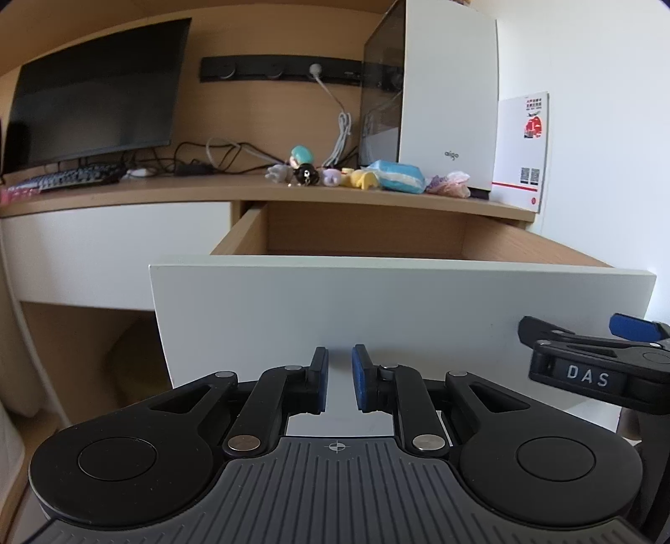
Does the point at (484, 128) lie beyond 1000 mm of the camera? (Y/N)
N
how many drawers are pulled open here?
just one
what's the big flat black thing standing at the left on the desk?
it's a computer monitor.
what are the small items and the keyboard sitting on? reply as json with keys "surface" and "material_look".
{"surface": "desk", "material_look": "light wood"}
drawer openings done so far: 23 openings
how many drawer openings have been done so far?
23 openings
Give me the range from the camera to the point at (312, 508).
43 mm
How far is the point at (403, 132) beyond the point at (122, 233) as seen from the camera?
150 mm
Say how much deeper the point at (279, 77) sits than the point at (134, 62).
217 mm
